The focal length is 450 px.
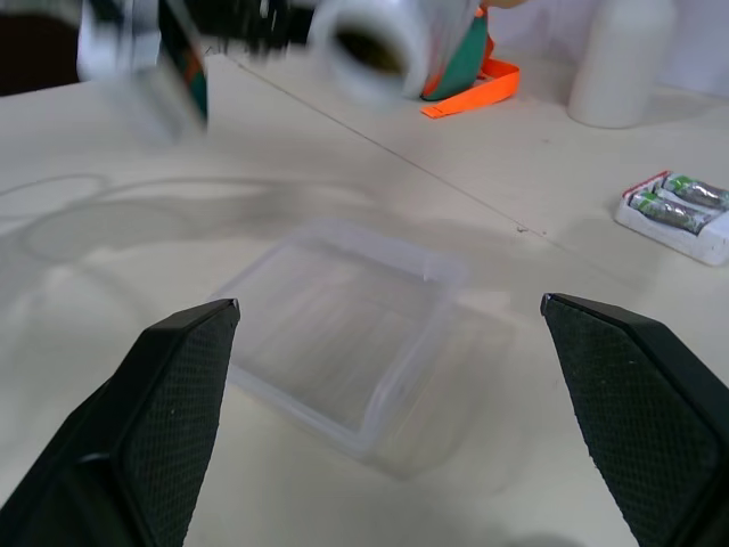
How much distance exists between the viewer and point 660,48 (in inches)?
16.68

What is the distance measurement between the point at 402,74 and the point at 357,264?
163 mm

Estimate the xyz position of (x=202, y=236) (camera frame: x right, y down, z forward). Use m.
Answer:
(-0.116, -0.026, 0.337)

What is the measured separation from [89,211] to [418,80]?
1.063ft

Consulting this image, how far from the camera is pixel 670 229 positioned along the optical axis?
12.10 inches

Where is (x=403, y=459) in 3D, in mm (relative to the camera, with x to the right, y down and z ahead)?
(21, 85, 200)

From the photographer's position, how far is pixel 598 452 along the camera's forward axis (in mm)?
79

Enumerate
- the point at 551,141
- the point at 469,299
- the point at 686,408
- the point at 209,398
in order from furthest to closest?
1. the point at 551,141
2. the point at 469,299
3. the point at 209,398
4. the point at 686,408

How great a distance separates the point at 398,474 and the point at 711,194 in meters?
0.308

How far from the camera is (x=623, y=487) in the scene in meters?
0.073

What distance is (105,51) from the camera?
0.482ft

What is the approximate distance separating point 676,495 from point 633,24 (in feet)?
1.618

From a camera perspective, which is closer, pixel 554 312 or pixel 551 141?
pixel 554 312

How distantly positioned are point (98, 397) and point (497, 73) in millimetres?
588

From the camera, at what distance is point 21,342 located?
0.263 meters

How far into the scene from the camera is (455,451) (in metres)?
0.203

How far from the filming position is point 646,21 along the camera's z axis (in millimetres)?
412

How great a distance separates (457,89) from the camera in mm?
526

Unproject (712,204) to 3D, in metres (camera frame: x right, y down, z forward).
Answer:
(0.256, -0.047, 0.317)

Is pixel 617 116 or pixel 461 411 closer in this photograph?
pixel 461 411

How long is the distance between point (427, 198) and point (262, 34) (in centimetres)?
20.7

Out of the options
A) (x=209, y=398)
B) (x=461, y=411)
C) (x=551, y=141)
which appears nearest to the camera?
(x=209, y=398)

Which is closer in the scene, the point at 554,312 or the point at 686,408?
the point at 686,408
